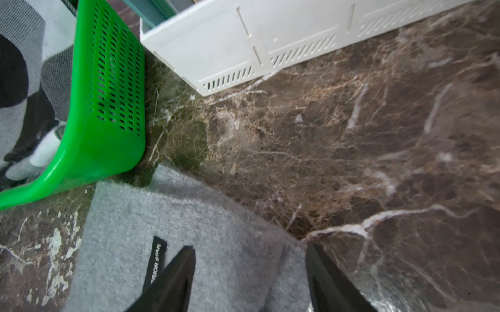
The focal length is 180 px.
Prompt: I need to know which of the green basket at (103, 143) and the grey cloth at (250, 275) is closer to the gripper fingertips. Answer in a sentence.
Response: Of the green basket and the grey cloth at (250, 275), the fingers are closer to the grey cloth.

